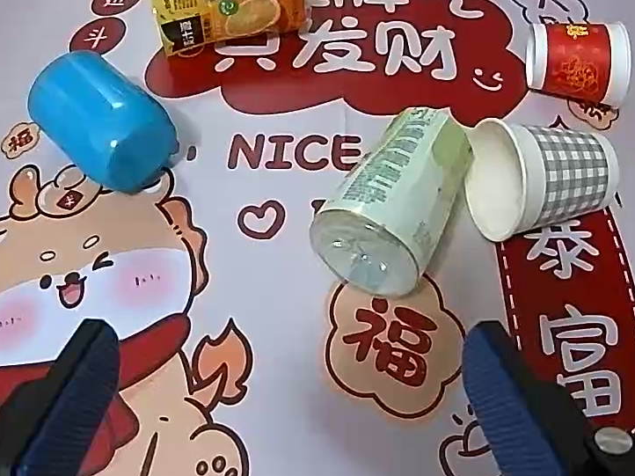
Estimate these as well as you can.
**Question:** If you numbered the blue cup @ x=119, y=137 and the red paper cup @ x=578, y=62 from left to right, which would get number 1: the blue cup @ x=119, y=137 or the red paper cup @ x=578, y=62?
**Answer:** the blue cup

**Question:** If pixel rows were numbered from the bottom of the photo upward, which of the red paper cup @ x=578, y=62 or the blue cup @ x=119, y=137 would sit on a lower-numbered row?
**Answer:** the blue cup

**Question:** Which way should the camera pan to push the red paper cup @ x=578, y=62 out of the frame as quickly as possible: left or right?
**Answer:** left

